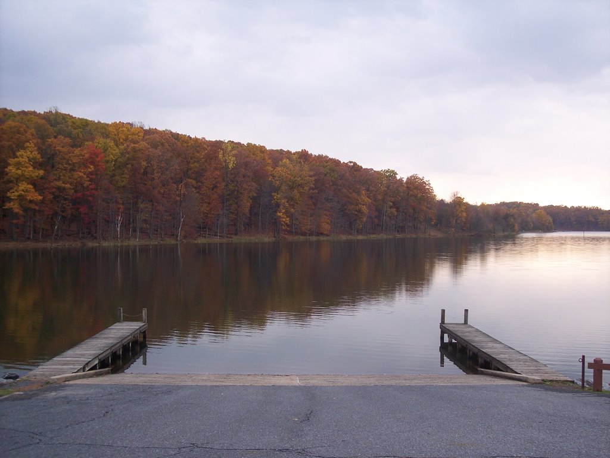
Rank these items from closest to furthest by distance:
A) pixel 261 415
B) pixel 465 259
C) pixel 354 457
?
pixel 354 457
pixel 261 415
pixel 465 259

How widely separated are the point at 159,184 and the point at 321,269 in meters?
32.7

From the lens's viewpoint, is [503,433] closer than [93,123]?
Yes

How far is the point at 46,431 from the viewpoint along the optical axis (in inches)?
260

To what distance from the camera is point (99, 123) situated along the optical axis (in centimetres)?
7088

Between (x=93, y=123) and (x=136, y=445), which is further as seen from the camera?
(x=93, y=123)

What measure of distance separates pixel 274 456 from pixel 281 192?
70259 millimetres

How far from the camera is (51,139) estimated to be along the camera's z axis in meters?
51.8

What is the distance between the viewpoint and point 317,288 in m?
27.1

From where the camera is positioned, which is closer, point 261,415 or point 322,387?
point 261,415

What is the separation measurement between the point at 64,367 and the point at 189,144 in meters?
60.6

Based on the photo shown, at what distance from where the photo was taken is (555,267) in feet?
131

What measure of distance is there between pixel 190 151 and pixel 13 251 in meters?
28.2

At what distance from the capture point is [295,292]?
25812 millimetres

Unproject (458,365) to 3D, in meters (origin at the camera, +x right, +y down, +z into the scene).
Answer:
(4.57, 4.05, 13.76)

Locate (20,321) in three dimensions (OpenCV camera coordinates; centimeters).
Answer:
(-1070, 348, 1745)

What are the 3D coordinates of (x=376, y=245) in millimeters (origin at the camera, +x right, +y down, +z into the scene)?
(10723, 2447, 69312)

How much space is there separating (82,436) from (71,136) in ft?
199

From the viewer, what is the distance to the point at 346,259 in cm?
4606

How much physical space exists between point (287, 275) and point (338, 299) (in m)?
8.83

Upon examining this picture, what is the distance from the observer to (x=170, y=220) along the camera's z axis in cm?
6391

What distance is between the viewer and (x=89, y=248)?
5078cm

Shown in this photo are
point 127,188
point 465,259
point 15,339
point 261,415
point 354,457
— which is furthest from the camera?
point 127,188
